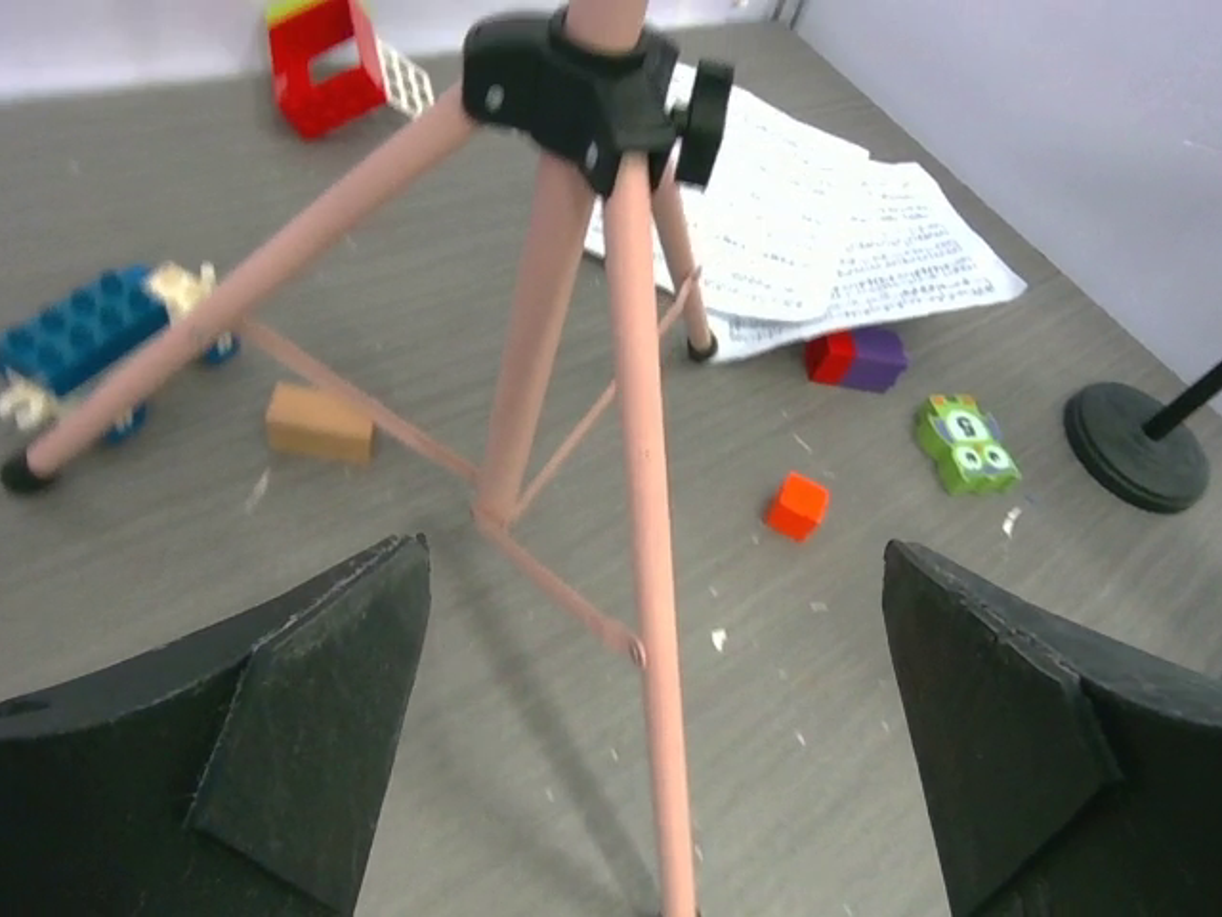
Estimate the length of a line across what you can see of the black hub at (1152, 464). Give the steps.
Actual size ≈ 11.0 cm
Opposite edges: (1080, 392), (1192, 505)
Size in the image = √((1192 - 1080)² + (505 - 392)²) = 159 px
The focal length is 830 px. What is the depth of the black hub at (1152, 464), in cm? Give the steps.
Depth = focal length · actual size / size in the image = 830 · 11.0 / 159 = 57.4 cm
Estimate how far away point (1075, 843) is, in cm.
8.1
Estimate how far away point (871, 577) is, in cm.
48.0
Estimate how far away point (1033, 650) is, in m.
0.094
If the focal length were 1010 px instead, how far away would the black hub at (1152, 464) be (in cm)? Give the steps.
Depth = focal length · actual size / size in the image = 1010 · 11.0 / 159 = 69.9 cm
